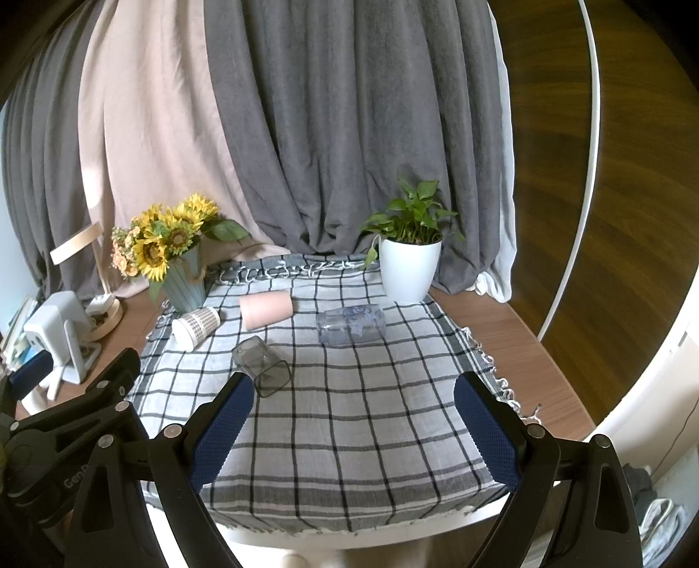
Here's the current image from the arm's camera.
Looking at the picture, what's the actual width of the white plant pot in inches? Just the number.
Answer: 4.7
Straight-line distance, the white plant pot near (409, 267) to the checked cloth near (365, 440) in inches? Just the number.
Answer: 13.9
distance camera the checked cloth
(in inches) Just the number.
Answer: 13.5
